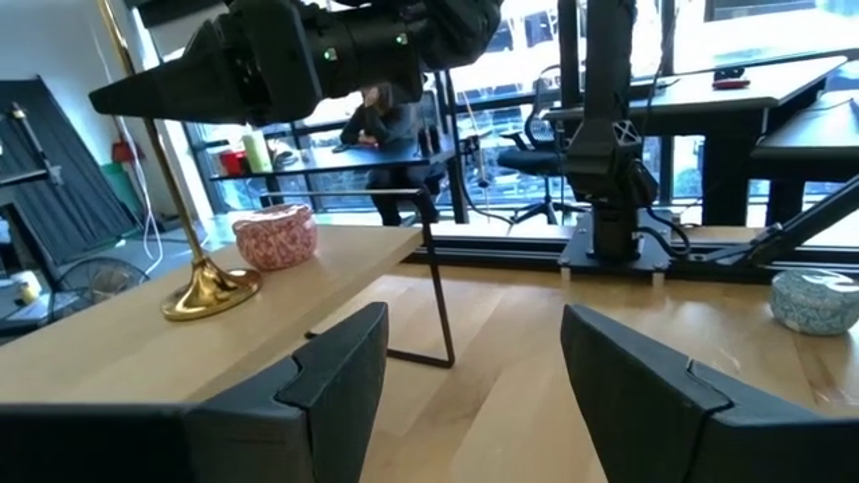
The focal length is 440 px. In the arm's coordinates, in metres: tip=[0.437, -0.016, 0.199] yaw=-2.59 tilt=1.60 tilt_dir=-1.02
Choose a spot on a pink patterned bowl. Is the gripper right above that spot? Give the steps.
Pink patterned bowl: pixel (274, 235)
Going straight down, the gripper lands: below the picture
Offset right in the picture ≈ -0.137 m
Offset up in the picture ≈ 0.220 m
Picture right, in the arm's axes = (cos(yaw), sin(yaw)) = (cos(-2.59), sin(-2.59)) = (-0.852, -0.524)
Picture up, in the arm's axes = (-sin(yaw), cos(yaw)) = (0.524, -0.852)
Move = offset right × picture right + offset up × picture up = -0.137 × (-0.852, -0.524) + 0.220 × (0.524, -0.852) = (0.232, -0.116) m
Goal = tip + move = (0.437, -0.016) + (0.232, -0.116) = (0.669, -0.132) m
Length of the move = √(0.232² + (-0.116)²) = 0.259 m
Lined up (within 0.02 m)? 0.259 ≥ 0.02, so no
